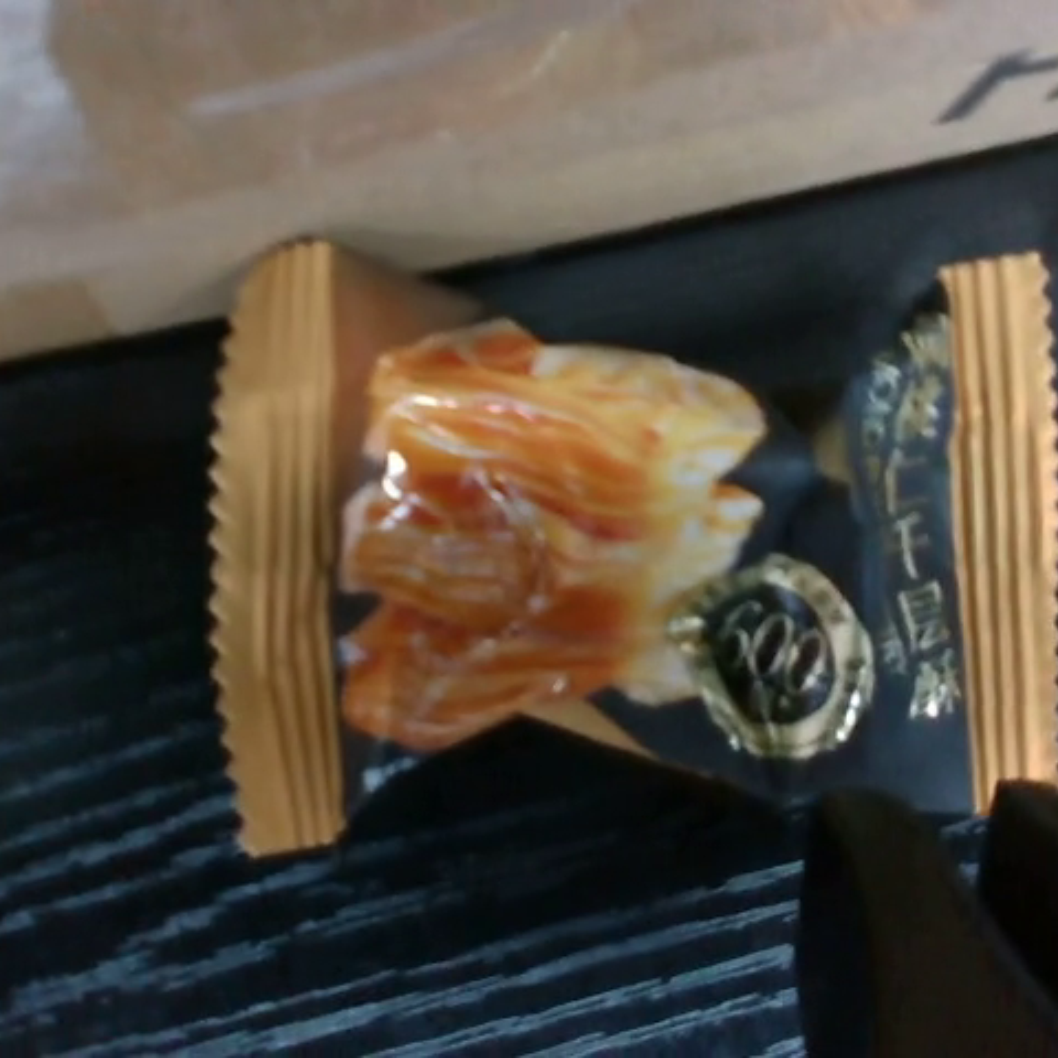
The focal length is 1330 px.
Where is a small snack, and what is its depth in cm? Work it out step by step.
Location: (486, 523)
Edges: (217, 547), (1056, 547)
Apparent span = 1056 - 217 = 839 px
Physical span ≈ 8.4 cm
Distance = focal length · physical span / apparent span = 1330 · 8.4 / 839 = 13.3 cm
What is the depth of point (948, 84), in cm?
13.7
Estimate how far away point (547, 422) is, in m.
0.125
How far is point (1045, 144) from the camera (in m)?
0.169
